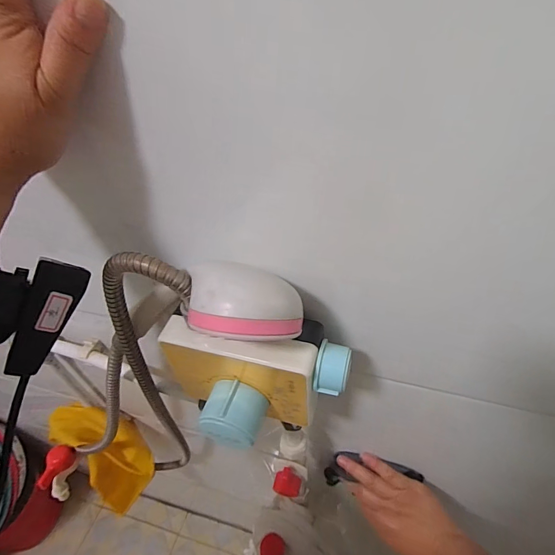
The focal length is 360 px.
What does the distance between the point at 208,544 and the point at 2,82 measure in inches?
52.04

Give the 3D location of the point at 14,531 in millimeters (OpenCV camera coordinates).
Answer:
(-777, 755, 1086)

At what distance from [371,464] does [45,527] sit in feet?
3.93

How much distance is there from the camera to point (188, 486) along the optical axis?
1.20m

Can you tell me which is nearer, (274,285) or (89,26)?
(89,26)

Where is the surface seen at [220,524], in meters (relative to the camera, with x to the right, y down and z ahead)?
(-0.183, 0.801, 1.157)

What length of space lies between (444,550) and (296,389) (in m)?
0.30

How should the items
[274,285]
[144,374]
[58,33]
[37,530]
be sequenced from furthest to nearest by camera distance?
[37,530] > [144,374] > [274,285] > [58,33]

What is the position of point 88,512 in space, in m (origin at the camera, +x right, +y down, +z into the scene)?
(-0.593, 0.744, 1.146)

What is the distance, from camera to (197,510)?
3.841 ft

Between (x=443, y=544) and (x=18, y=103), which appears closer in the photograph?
(x=18, y=103)

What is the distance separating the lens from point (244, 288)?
0.756 ft

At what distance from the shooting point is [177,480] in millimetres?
1207

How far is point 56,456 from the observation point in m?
0.53

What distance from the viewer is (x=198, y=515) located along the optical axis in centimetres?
116.4

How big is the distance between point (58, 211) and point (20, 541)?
1.30 meters

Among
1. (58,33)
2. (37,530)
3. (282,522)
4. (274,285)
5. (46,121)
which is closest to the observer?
(58,33)

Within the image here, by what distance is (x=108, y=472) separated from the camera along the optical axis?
1.870ft

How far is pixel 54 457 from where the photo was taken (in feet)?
1.73

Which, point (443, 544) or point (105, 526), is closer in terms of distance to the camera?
point (443, 544)

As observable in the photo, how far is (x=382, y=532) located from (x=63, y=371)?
476 mm

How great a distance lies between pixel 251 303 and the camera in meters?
0.23

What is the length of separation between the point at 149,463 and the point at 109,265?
0.45 meters
